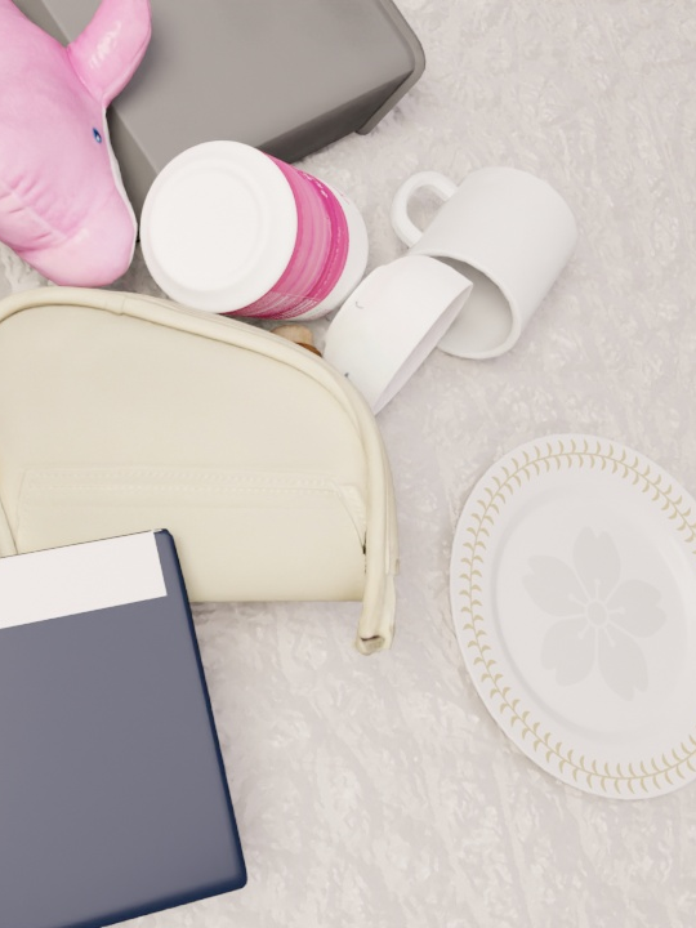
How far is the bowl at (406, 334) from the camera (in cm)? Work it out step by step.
Opposite edges: (446, 264), (350, 381)
True span ≈ 9.4 cm
Span in the image = √((446 − 350)² + (381 − 264)²) = 151 px
Focal length ≈ 1180 px
Depth = focal length × true span ÷ span in the image = 1180 × 9.4 ÷ 151 = 73.5 cm
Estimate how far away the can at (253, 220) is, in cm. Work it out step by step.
Opposite edges: (140, 230), (367, 232)
True span ≈ 13.0 cm
Span in the image = √((367 − 140)² + (232 − 230)²) = 227 px
Depth = focal length × true span ÷ span in the image = 1180 × 13.0 ÷ 227 = 67.6 cm
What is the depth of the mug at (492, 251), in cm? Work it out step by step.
Opposite edges: (483, 168), (483, 360)
True span ≈ 12.7 cm
Span in the image = 360 − 168 = 192 px
Depth = focal length × true span ÷ span in the image = 1180 × 12.7 ÷ 192 = 78.1 cm
